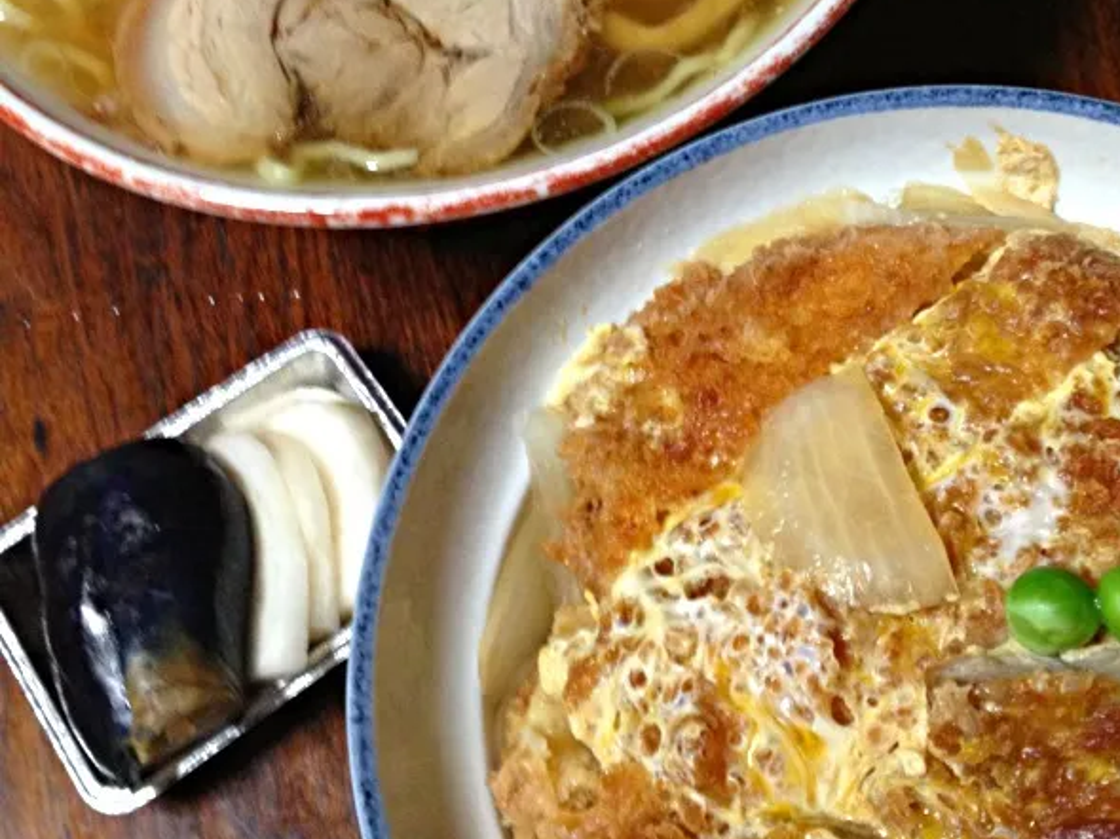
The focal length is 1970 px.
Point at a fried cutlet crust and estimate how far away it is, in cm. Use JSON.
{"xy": [737, 369], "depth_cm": 33.3}
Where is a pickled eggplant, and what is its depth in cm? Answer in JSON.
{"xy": [145, 598], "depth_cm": 31.4}
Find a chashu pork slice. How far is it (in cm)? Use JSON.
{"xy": [357, 12], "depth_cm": 38.3}
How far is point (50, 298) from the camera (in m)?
0.38
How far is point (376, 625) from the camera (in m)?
0.32
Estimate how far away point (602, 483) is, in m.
0.33
